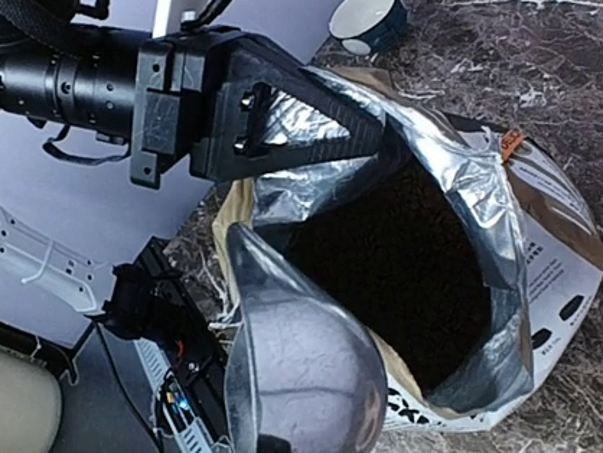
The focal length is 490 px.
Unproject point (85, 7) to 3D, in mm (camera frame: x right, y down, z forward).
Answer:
(-105, -110, 214)

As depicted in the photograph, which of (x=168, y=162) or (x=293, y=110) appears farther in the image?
(x=293, y=110)

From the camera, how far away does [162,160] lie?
0.664ft

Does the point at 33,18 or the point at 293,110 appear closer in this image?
the point at 33,18

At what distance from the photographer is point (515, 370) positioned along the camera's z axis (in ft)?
0.615

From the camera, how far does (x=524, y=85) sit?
509 mm

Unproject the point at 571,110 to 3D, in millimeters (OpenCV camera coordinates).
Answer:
(286, -121, 460)

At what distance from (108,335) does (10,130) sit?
383 mm

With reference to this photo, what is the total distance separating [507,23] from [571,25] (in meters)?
0.090

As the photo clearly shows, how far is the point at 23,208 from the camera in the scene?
690mm

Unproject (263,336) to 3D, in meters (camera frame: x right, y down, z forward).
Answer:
(-0.008, 0.024, 0.105)

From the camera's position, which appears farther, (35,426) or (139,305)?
(35,426)

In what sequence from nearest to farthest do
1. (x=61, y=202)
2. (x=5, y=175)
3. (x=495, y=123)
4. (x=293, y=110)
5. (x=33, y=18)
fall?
(x=33, y=18)
(x=293, y=110)
(x=495, y=123)
(x=5, y=175)
(x=61, y=202)

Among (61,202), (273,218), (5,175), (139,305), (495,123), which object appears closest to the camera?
(273,218)

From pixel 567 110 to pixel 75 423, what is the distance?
2.827ft

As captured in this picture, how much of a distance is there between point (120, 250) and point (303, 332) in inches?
30.47

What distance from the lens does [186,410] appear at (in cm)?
60.2

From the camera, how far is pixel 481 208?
19.6cm

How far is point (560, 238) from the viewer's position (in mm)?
239

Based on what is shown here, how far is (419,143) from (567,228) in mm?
115

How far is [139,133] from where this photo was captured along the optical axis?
0.639ft

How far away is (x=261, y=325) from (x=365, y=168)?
14.9cm

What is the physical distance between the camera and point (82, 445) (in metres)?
0.709
